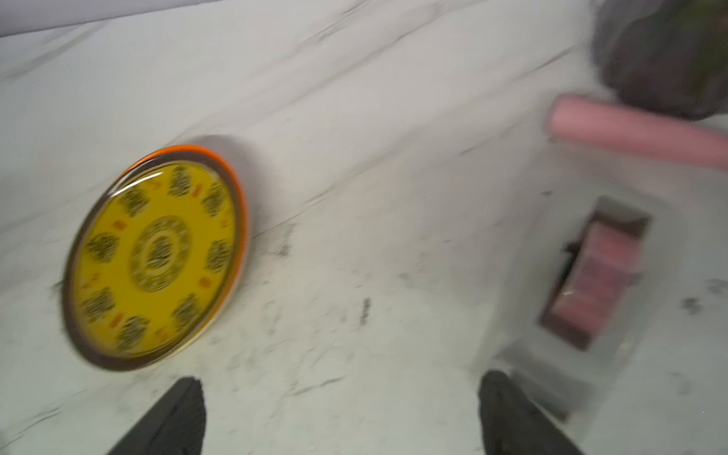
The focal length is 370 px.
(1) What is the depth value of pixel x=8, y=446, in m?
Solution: 0.279 m.
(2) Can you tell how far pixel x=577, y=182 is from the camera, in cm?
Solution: 24.5 cm.
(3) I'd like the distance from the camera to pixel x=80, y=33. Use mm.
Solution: 455 mm.
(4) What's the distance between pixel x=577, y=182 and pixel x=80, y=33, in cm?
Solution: 59.9 cm.
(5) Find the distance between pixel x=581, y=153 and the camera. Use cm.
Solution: 24.9 cm.
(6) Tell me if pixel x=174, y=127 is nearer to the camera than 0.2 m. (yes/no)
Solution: No.
